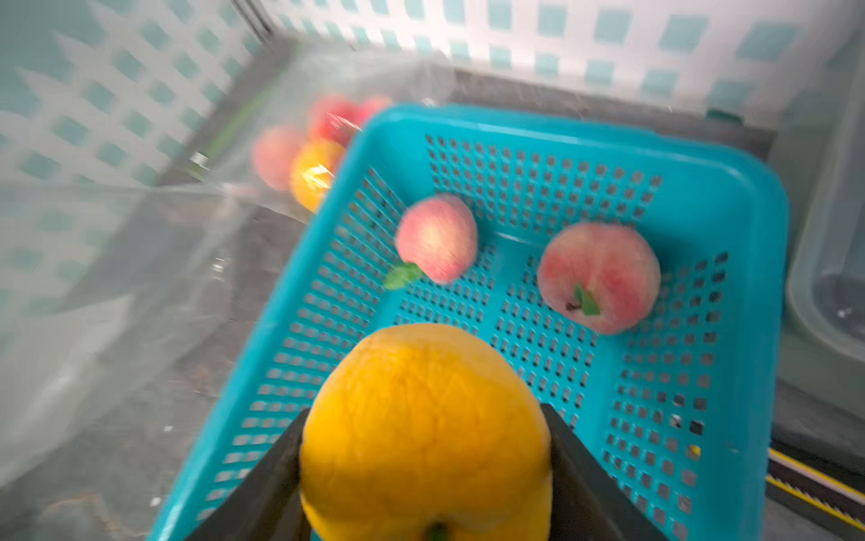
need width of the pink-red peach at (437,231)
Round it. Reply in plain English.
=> Best guess: 7 cm.
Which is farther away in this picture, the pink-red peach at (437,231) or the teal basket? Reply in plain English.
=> The pink-red peach, it's more distant.
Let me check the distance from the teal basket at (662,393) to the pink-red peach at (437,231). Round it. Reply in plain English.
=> Best guess: 17 cm.
